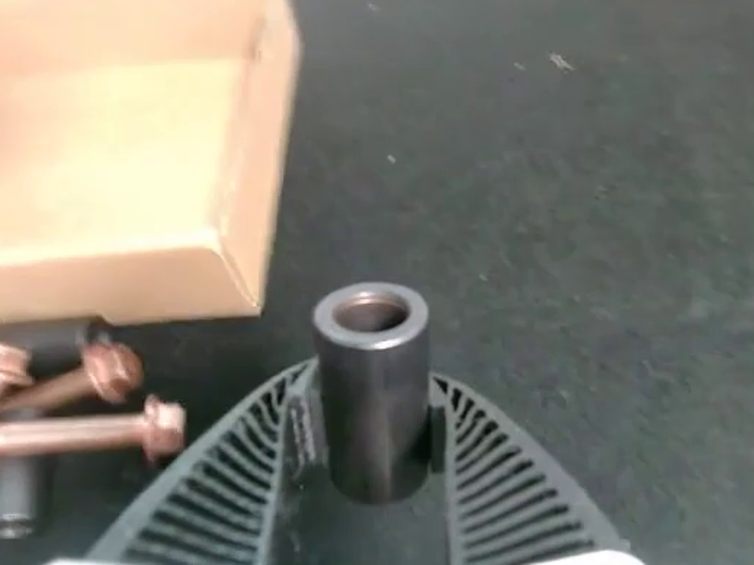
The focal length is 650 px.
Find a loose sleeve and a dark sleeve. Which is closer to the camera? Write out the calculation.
Loose sleeve: at (5, 496), depth ≈ 18.3 cm
Dark sleeve: at (369, 401), depth ≈ 11.8 cm
Comparison: 11.8 < 18.3
Answer: dark sleeve
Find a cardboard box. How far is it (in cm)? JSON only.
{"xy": [246, 153], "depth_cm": 22.6}
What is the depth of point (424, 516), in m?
0.187
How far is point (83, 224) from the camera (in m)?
0.266
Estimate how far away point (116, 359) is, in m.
0.207
